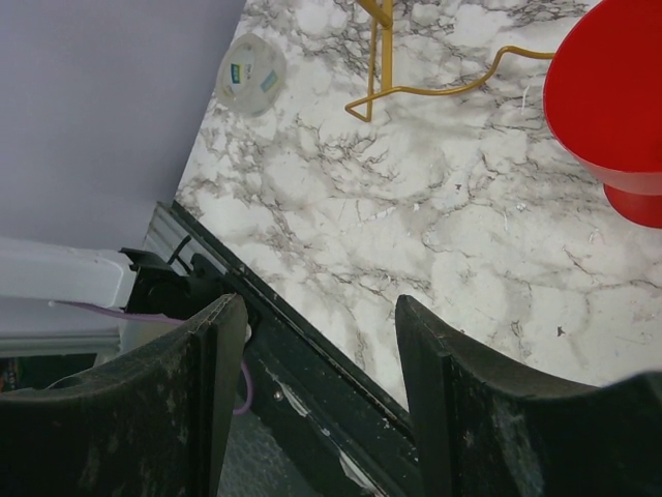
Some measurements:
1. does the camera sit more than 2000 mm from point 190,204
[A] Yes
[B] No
B
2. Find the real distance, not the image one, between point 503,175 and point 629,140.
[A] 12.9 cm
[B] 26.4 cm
A
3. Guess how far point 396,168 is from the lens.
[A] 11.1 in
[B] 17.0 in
B
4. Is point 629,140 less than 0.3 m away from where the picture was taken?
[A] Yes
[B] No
A
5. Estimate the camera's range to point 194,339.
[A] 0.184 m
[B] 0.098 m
B
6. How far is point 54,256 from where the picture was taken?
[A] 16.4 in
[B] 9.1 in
A
